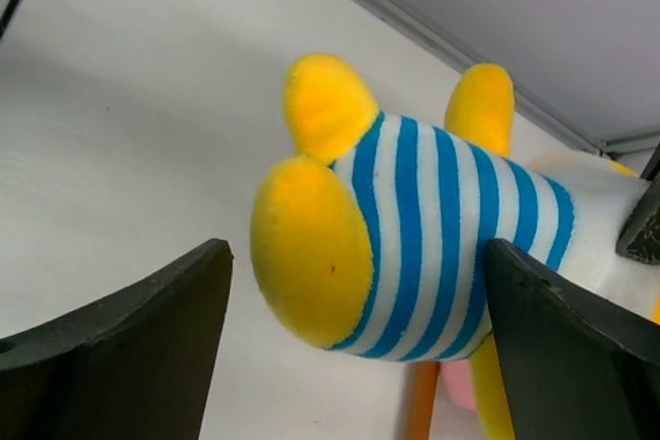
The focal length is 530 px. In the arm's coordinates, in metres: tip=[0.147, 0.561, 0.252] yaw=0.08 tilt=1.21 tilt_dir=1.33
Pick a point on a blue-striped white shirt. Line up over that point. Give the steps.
Blue-striped white shirt: at (433, 194)
Going straight down, the gripper lands at: (355, 251)
Gap right in the picture ≈ 0.008 m
Gap up in the picture ≈ 0.014 m
Picture right, in the arm's axes = (cos(yaw), sin(yaw)) = (cos(0.08), sin(0.08)) = (0.997, 0.080)
Picture up, in the arm's axes = (-sin(yaw), cos(yaw)) = (-0.080, 0.997)
Move = gap right × picture right + gap up × picture up = 0.008 × (0.997, 0.080) + 0.014 × (-0.080, 0.997) = (0.007, 0.015) m
New position = tip + move = (0.147, 0.561) + (0.007, 0.015) = (0.154, 0.576) m
Length of the move = √(0.007² + 0.015²) = 0.017 m
Lined up already (within 0.02 m)? 0.017 < 0.02, so yes
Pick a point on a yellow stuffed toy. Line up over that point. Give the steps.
Yellow stuffed toy: at (373, 225)
Going straight down, the gripper lands at: (355, 251)
Gap right in the picture ≈ -0.009 m (as if seen from straight overhead; perspective puts the point's pixel right of the landing spot)
Gap up in the picture ≈ 0.005 m
Picture right, in the arm's axes = (cos(yaw), sin(yaw)) = (cos(0.08), sin(0.08)) = (0.997, 0.080)
Picture up, in the arm's axes = (-sin(yaw), cos(yaw)) = (-0.080, 0.997)
Move = gap right × picture right + gap up × picture up = -0.009 × (0.997, 0.080) + 0.005 × (-0.080, 0.997) = (-0.009, 0.004) m
New position = tip + move = (0.147, 0.561) + (-0.009, 0.004) = (0.138, 0.565) m
Length of the move = √((-0.009)² + 0.004²) = 0.010 m
Lined up already (within 0.02 m)? 0.010 < 0.02, so yes
